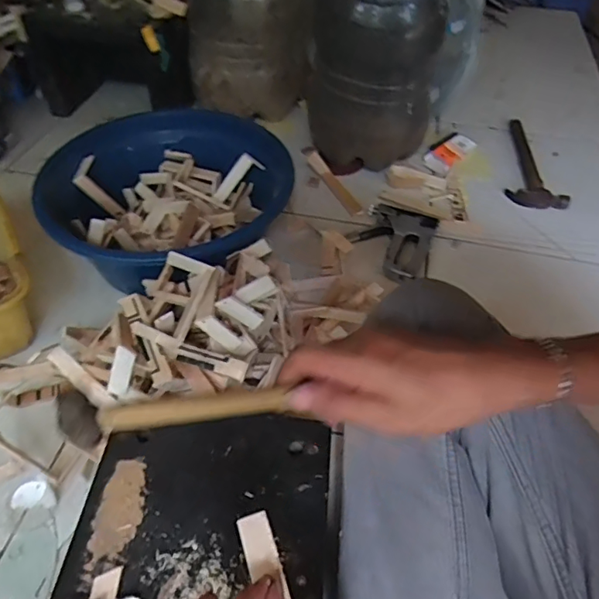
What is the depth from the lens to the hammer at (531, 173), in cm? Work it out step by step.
Edge pixels: (508, 122), (565, 209)
True span across the view: about 20.6 cm
Span in the image = sqrt((565 - 508)^2 + (209 - 122)^2) = 104 px
Focal length: about 520 px
Depth = focal length * true span / span in the image = 520 * 20.6 / 104 = 103.0 cm
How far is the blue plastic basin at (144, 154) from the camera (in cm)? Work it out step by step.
Edge pixels: (47, 232), (285, 145)
True span across the view: about 38.6 cm
Span in the image = sqrt((285 - 47)^2 + (232 - 145)^2) = 253 px
Depth = focal length * true span / span in the image = 520 * 38.6 / 253 = 79.3 cm
